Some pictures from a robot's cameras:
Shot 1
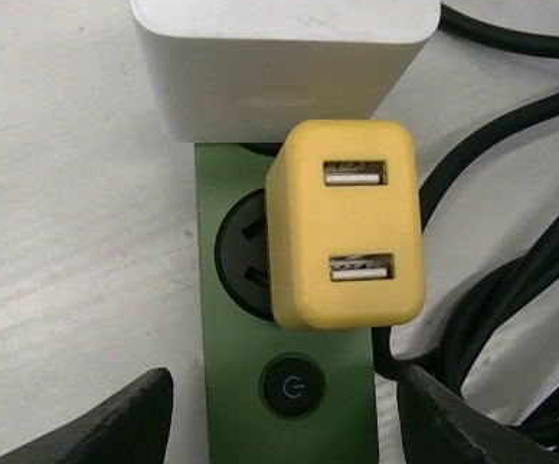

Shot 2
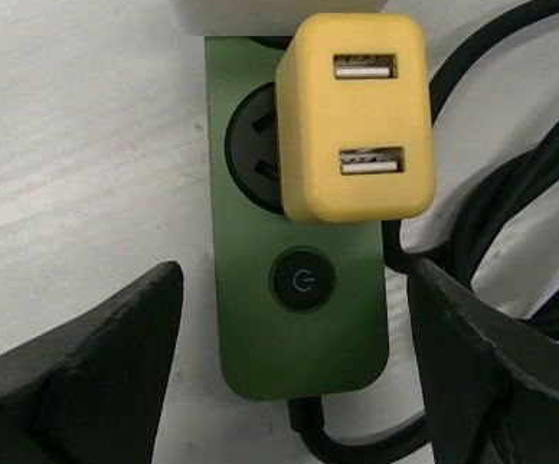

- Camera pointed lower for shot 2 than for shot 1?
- Yes.
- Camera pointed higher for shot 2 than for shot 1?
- No.
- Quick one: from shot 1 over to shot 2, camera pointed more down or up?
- Down.
